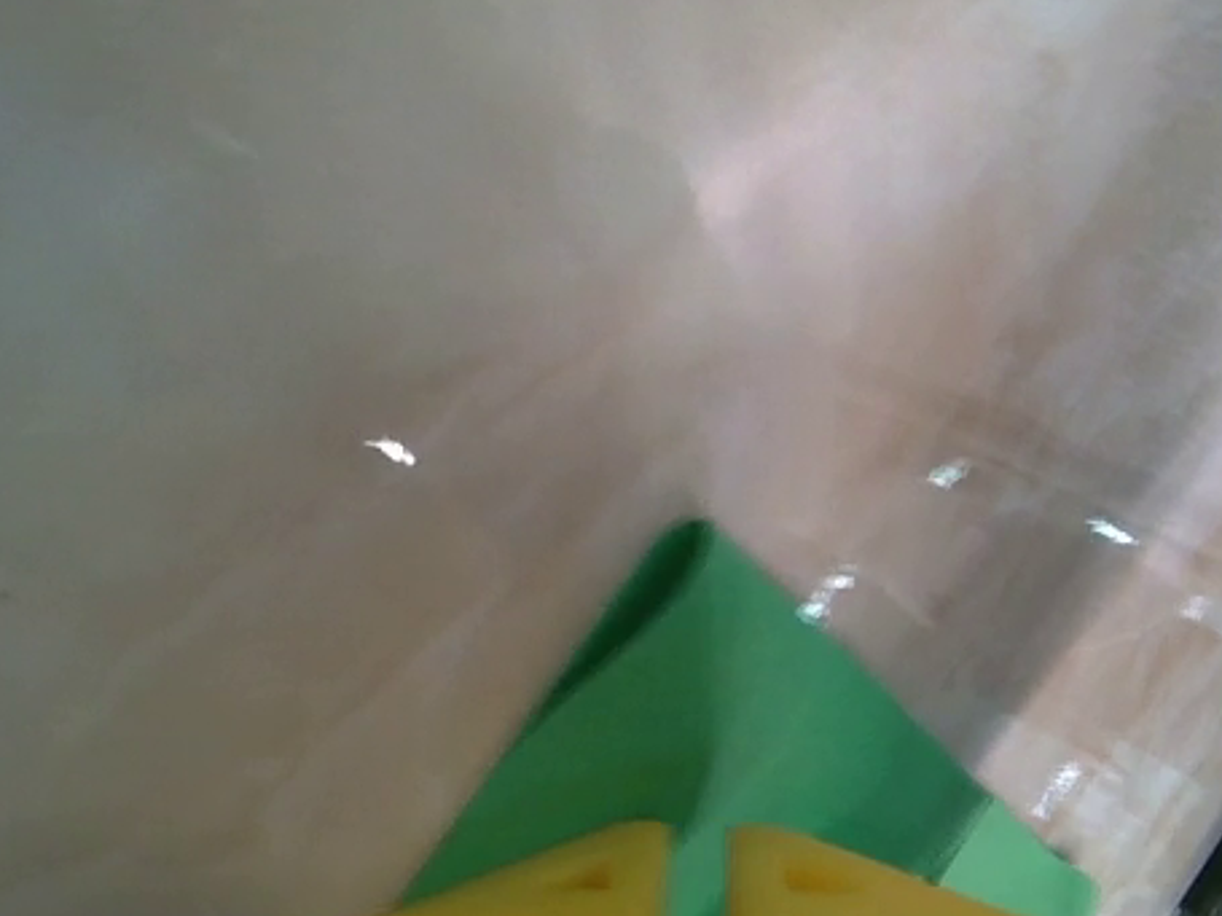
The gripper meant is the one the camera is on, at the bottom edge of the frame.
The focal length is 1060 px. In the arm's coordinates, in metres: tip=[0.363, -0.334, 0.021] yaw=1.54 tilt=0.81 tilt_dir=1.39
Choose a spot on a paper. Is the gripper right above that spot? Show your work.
Paper: at (731, 694)
Where the gripper would land: (669, 851)
Offset right in the picture ≈ 0.007 m
Offset up in the picture ≈ 0.016 m
Picture right, in the arm's axes = (cos(yaw), sin(yaw)) = (cos(1.54), sin(1.54)) = (0.031, 1.000)
Picture up, in the arm's axes = (-sin(yaw), cos(yaw)) = (-1.000, 0.031)
Move = offset right × picture right + offset up × picture up = 0.007 × (0.031, 1.000) + 0.016 × (-1.000, 0.031) = (-0.016, 0.007) m
Target = tip + move = (0.363, -0.334) + (-0.016, 0.007) = (0.347, -0.327) m
Length of the move = √((-0.016)² + 0.007²) = 0.017 m
Lined up (within 0.02 m)? 0.017 < 0.02, so yes
